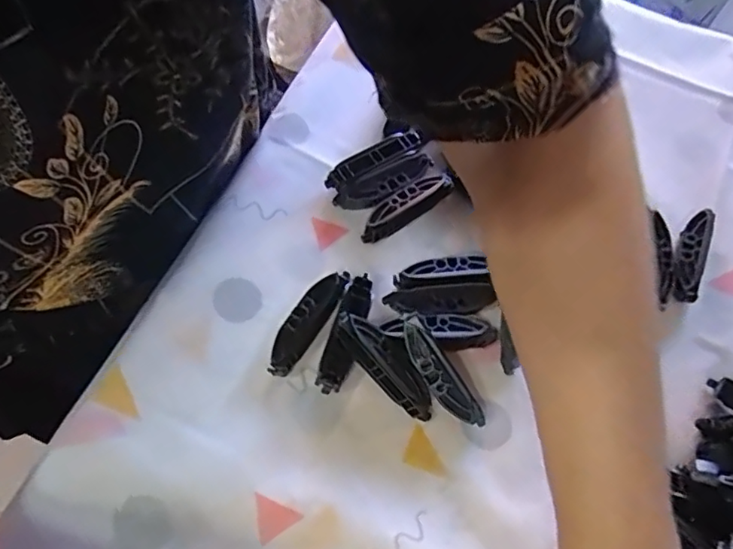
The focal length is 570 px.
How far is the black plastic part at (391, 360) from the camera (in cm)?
35.4
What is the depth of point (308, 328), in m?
0.363
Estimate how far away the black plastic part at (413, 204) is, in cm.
41.8
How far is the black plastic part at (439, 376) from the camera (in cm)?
35.2
